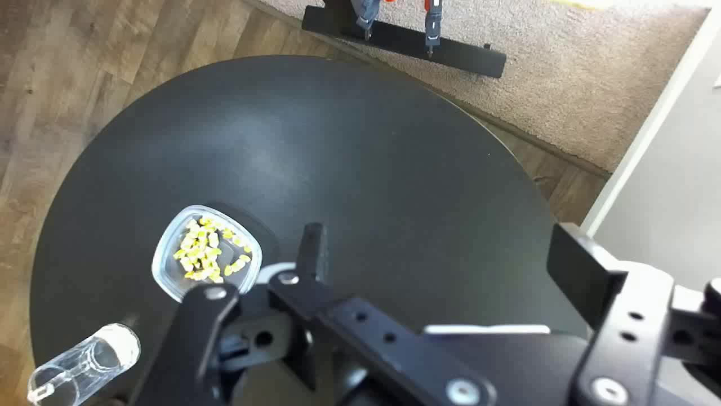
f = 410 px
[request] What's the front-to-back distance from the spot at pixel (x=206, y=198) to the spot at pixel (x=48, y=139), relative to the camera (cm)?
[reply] Depth difference is 89.4 cm.
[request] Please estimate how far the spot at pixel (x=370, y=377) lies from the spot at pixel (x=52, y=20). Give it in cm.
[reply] That's roughly 208.8 cm.
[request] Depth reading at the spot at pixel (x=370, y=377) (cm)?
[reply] The depth is 8.1 cm.
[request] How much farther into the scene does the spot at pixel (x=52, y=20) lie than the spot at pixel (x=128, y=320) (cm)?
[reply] The spot at pixel (x=52, y=20) sits 79.7 cm further back.
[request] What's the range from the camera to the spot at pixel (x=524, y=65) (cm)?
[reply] Somewhere near 140.4 cm.
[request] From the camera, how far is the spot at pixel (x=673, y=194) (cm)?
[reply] Approximately 106.4 cm.
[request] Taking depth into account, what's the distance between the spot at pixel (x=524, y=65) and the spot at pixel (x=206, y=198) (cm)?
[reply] That's roughly 114.8 cm.
